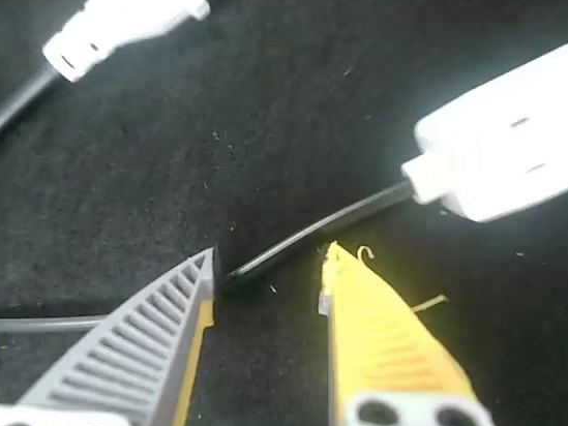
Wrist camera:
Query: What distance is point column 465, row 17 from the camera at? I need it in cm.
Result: 12.2cm.
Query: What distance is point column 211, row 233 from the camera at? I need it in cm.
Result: 12.8cm.
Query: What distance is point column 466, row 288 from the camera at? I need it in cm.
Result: 13.7cm.
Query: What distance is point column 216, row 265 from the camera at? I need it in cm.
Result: 12.5cm.
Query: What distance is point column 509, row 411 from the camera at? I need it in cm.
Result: 14.5cm.
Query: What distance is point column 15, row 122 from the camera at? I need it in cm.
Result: 11.8cm.
